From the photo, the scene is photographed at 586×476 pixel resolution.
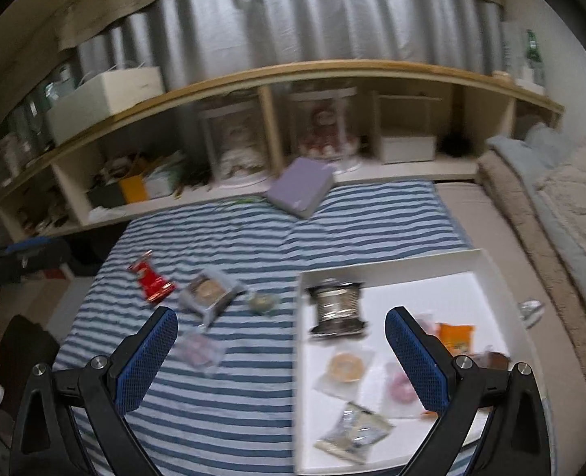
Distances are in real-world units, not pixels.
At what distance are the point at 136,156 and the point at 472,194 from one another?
0.98 metres

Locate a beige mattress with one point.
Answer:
(562, 222)

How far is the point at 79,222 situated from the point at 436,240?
1.00 m

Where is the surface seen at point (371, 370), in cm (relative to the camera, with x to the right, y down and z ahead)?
(9.9, 16.4, 26.9)

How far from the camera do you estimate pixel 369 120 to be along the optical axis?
624 millimetres

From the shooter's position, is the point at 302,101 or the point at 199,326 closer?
the point at 199,326

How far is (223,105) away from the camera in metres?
0.52

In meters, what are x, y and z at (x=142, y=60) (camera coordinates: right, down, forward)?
(-0.509, -0.614, 0.583)

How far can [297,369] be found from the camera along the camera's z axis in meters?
0.26

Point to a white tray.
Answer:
(391, 260)

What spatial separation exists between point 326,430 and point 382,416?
6.6cm

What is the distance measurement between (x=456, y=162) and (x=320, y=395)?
2.329 feet

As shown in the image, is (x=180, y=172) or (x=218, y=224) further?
(x=180, y=172)

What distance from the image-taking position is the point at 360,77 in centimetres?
54.4

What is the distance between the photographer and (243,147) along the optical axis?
59.3cm

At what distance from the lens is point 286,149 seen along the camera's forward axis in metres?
0.64

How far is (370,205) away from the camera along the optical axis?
50.0cm

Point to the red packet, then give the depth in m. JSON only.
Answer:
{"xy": [151, 283], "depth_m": 0.377}

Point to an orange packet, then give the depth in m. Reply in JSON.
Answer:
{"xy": [455, 337], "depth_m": 0.252}

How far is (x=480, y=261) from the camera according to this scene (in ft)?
1.08

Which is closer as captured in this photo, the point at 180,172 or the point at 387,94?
the point at 387,94

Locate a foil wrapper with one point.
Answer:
(531, 311)

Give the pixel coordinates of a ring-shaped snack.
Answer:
(346, 367)
